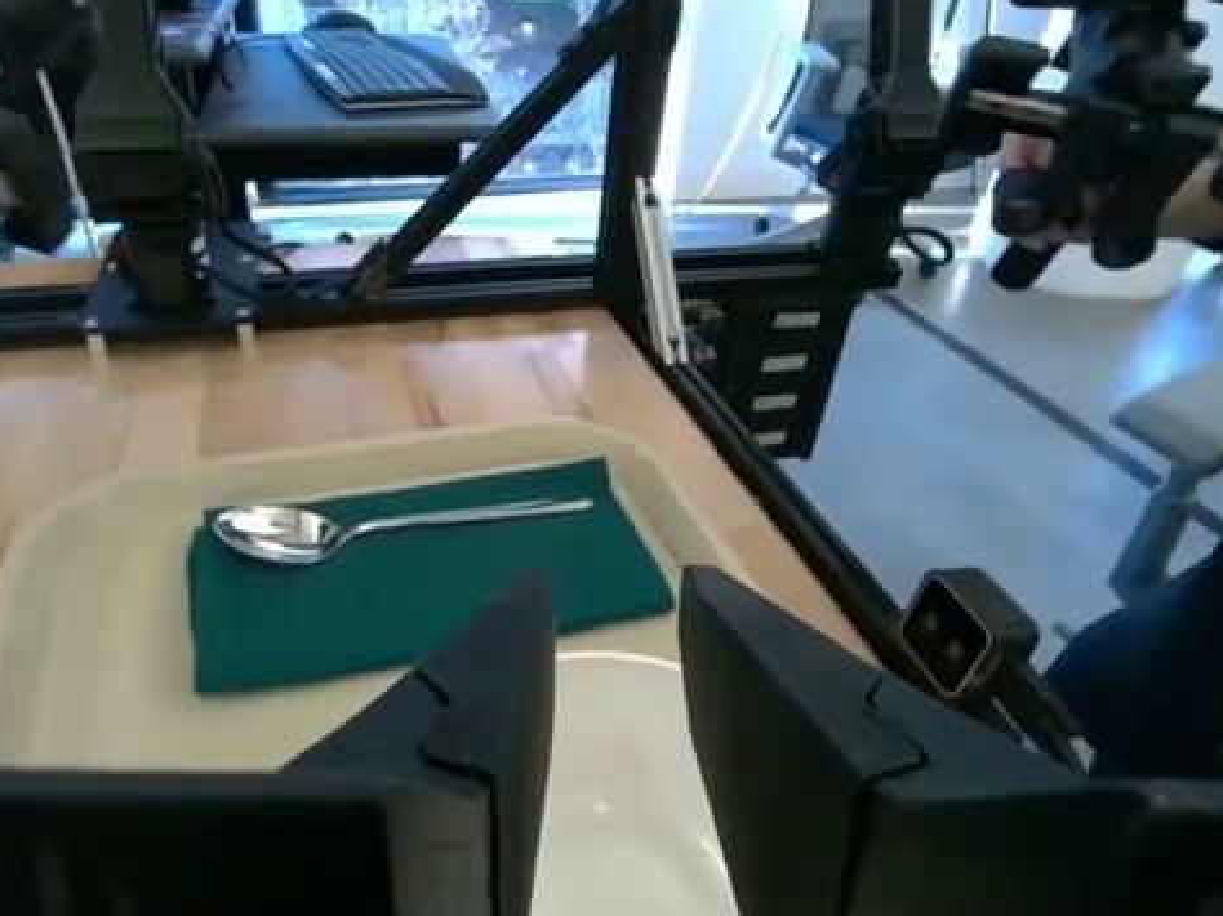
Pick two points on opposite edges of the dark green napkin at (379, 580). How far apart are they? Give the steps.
Actual size ≈ 23.0 cm
Edge pixels: (192, 605), (642, 546)
Size in the image = √((642 − 192)² + (605 − 546)²) = 454 px
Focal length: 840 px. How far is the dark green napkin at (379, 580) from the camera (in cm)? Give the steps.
Distance from the camera = focal length × actual size ÷ size in the image = 840 × 23.0 ÷ 454 = 42.6 cm
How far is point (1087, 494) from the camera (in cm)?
179.0
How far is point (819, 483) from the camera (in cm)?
177.8
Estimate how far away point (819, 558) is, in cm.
45.3
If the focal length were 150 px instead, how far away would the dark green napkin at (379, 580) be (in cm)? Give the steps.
Distance from the camera = focal length × actual size ÷ size in the image = 150 × 23.0 ÷ 454 = 7.6 cm
